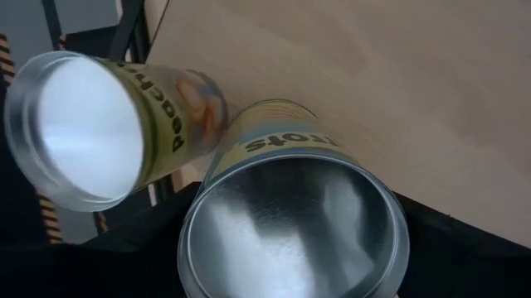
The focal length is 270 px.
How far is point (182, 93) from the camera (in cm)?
13.2
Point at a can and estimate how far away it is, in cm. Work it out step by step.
Location: (294, 232)
Edges: (195, 198), (395, 198)
Size in pixels = 395 - 195 = 200 px
Actual size ≈ 5.9 cm
Depth = focal length * actual size / size in pixels = 270 * 5.9 / 200 = 8.0 cm
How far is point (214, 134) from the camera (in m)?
0.166
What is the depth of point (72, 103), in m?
0.099
